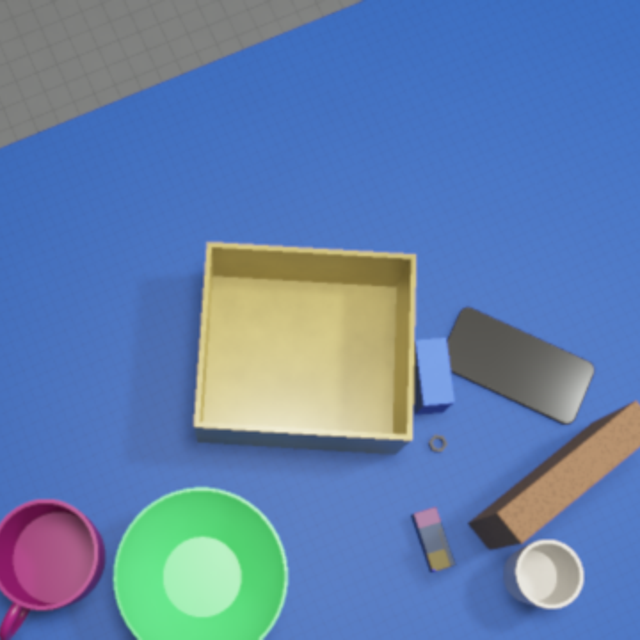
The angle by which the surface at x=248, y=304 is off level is 0 degrees.
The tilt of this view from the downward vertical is 15 degrees.
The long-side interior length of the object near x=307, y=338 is 189 mm.
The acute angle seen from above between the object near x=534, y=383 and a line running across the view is 25 degrees.
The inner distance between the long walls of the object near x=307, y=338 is 168 mm.
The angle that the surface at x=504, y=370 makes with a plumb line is 90 degrees.
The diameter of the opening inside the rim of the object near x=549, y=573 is 55 mm.
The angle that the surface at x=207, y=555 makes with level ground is 0 degrees.
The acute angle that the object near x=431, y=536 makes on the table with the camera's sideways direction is 72 degrees.
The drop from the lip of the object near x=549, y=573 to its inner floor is 64 mm.
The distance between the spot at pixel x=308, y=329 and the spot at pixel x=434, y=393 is 149 mm.
